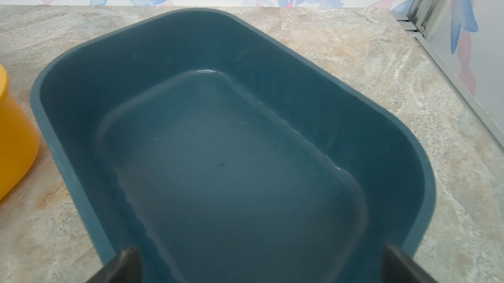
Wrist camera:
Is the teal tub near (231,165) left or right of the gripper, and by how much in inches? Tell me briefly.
Roughly 0.9 in left for the teal tub near (231,165).

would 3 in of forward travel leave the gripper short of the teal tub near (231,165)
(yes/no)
yes

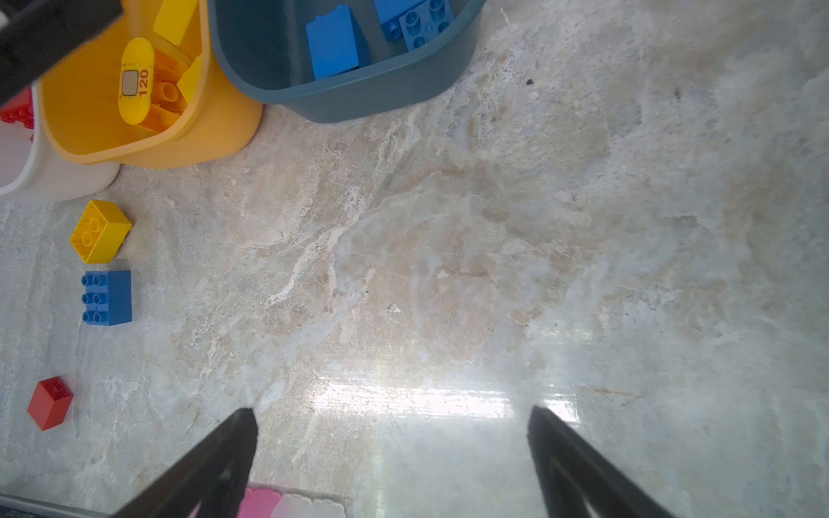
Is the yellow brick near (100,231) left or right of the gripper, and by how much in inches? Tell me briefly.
Roughly 10.5 in left for the yellow brick near (100,231).

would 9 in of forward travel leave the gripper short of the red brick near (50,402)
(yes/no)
no

